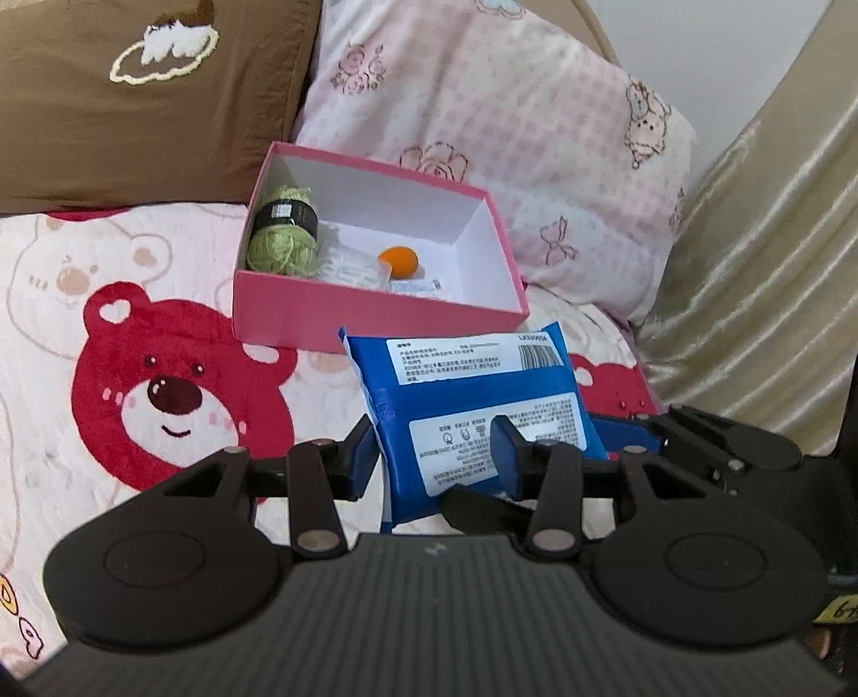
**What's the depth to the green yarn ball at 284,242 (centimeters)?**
About 37.1 cm

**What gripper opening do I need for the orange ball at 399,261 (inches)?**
About 1.9 in

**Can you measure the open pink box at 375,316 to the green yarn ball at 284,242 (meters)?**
About 0.120 m

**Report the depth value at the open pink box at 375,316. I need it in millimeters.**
About 363 mm

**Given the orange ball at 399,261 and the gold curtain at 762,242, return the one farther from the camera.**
The gold curtain

